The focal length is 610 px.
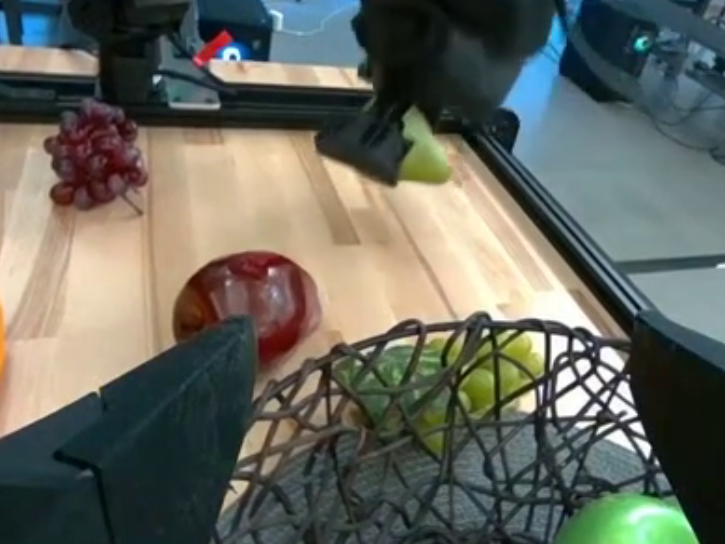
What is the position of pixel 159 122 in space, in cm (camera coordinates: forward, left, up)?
(60.2, 19.8, 14.8)

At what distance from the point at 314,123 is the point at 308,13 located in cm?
294.9

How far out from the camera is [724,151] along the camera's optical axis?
2.82 meters

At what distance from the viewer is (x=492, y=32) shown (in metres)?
0.33

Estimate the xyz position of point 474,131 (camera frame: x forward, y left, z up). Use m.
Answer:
(0.683, -0.129, 0.161)

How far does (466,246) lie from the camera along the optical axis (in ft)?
1.74

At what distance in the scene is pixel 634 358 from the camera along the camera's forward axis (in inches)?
4.07

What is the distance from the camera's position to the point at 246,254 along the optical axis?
1.205 feet

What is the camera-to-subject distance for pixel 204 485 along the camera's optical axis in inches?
3.42

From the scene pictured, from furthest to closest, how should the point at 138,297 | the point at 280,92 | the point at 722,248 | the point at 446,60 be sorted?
1. the point at 722,248
2. the point at 280,92
3. the point at 138,297
4. the point at 446,60

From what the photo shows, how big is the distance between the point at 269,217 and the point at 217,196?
0.05 m

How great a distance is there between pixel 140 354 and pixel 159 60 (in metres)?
0.34

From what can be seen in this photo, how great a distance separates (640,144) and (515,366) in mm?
2887

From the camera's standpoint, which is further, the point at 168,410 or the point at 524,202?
the point at 524,202

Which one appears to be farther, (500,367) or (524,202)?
(524,202)

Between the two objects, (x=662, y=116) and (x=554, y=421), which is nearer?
(x=554, y=421)

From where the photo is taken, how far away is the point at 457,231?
54.8 centimetres

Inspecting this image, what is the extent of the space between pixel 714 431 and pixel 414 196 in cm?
51.0

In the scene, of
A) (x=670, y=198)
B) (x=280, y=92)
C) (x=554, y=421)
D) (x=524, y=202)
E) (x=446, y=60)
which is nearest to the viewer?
(x=554, y=421)

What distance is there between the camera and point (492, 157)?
0.65m

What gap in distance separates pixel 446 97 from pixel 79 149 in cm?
28.4

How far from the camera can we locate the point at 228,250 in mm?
475

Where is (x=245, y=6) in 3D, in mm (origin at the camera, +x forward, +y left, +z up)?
(2033, 395, 898)
